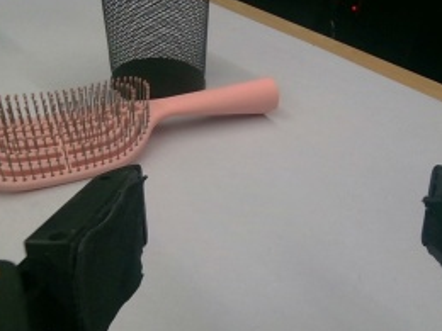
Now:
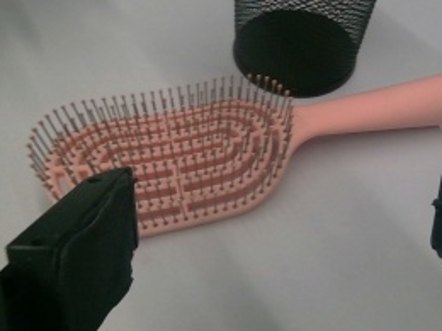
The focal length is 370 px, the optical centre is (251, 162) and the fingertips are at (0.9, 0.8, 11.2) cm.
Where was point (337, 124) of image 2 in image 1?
[186, 107]
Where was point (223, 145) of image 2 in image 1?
[100, 125]
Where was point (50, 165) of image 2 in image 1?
out of view
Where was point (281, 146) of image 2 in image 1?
[145, 122]
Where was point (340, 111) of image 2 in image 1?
[188, 99]
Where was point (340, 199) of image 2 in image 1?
[193, 156]
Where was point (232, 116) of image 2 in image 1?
[106, 109]
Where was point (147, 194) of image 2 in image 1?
[38, 157]
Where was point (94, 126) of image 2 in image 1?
out of view
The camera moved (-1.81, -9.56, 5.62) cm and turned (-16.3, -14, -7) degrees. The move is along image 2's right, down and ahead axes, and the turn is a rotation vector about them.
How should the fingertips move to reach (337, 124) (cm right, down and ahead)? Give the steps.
Same point in image 1: (186, 107)
Lens distortion: small
With the camera's turn undone = (186, 107) rotated by (16.3, 14, 7) degrees = (290, -10)
Parallax in y = -10 - 124 = -134 px
Pixels from centre = -10 - 162 = -172 px
Depth = (focal length · move down - pixels from centre · move ahead) / parallax = (370 · (-9.56) - (-172) · 5.62) / (-134) = (-3537.2 - (-966.64)) / (-134) = -2570.56 / (-134) = 19.2 cm
Right of the camera = (x - centre x) · depth / focal length = (337 - 251) · 19.2 / 370 = 4.5 cm
Down from the camera = (y - centre y) · depth / focal length = (124 - 162) · 19.2 / 370 = -2.0 cm
Offset = (right, down, depth) - fingertips = (4.5, -2.0, 19.2) - (0.9, 0.8, 11.2) = (3.6, -2.8, 8.0) cm
Between the fingers? no
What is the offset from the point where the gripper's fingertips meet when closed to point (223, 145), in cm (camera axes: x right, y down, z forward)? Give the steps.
Same point in image 1: (100, 125)
Lens distortion: small
With the camera's turn undone = (100, 125) rotated by (16.3, 14, 7) degrees = (203, 5)
Parallax in y = 5 - 145 = -140 px
Pixels from centre = 5 - 162 = -157 px
Depth = (focal length · move down - pixels from centre · move ahead) / parallax = (370 · (-9.56) - (-157) · 5.62) / (-140) = (-3537.2 - (-882.34)) / (-140) = -2654.86 / (-140) = 19.0 cm
Right of the camera = (x - centre x) · depth / focal length = (223 - 251) · 19.0 / 370 = -1.4 cm
Down from the camera = (y - centre y) · depth / focal length = (145 - 162) · 19.0 / 370 = -0.9 cm
Offset = (right, down, depth) - fingertips = (-1.4, -0.9, 19.0) - (0.9, 0.8, 11.2) = (-2.3, -1.7, 7.8) cm
Between the fingers? no
